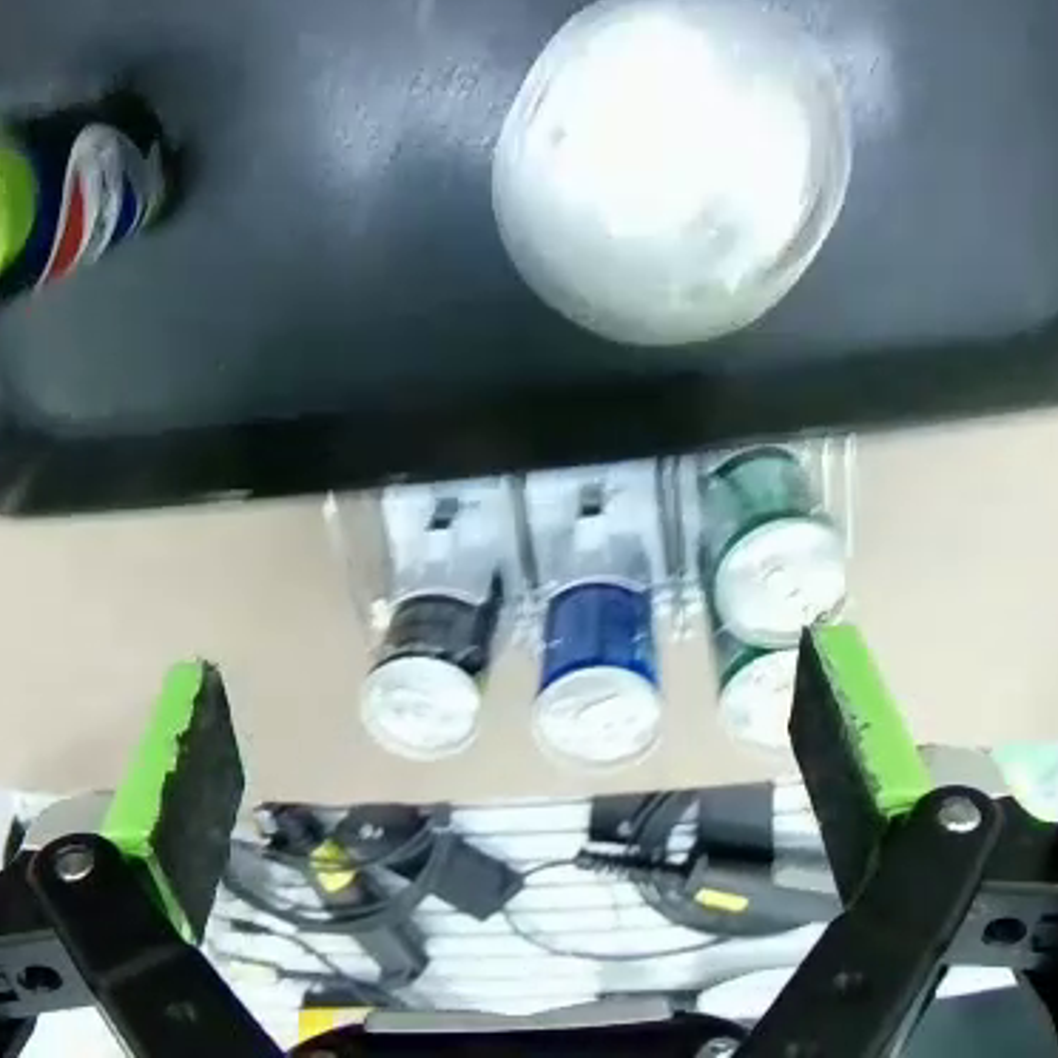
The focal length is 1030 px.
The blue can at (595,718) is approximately 1.8 inches in width.
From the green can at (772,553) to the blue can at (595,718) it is 3.8 inches.
